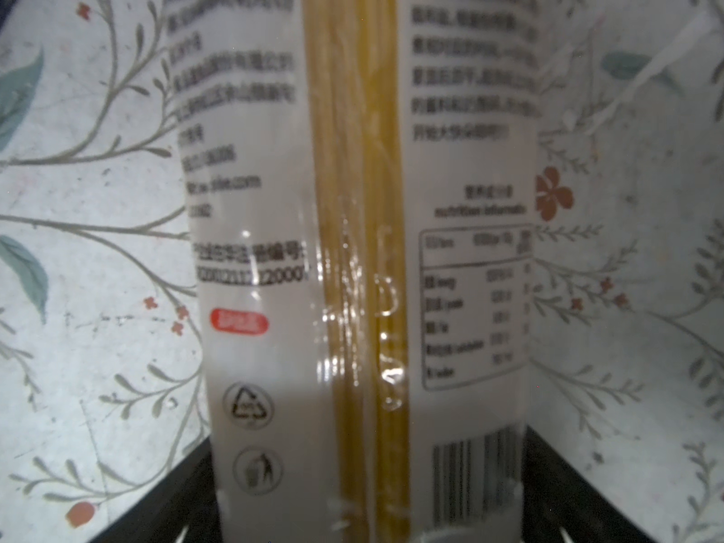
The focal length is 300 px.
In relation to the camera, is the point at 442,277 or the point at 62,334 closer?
the point at 442,277

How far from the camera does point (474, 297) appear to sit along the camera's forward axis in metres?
0.060

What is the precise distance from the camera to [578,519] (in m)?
0.062

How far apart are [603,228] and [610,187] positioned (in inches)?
0.43

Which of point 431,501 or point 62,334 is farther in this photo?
point 62,334

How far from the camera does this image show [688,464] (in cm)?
9.3

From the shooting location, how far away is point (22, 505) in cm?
10.7

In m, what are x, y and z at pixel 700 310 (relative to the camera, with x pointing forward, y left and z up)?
(0.087, -0.101, -0.011)

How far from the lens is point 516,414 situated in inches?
2.68

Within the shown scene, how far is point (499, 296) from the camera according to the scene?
2.43 inches

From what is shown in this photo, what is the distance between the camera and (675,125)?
0.080 m

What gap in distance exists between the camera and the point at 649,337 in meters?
0.089

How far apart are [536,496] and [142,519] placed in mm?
90

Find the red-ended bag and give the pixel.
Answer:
(356, 235)

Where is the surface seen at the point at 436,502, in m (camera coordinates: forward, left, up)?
(0.064, -0.016, -0.045)

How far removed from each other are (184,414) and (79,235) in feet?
0.194

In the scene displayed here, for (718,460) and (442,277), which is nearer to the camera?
(442,277)

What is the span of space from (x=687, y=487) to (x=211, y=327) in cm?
14.8
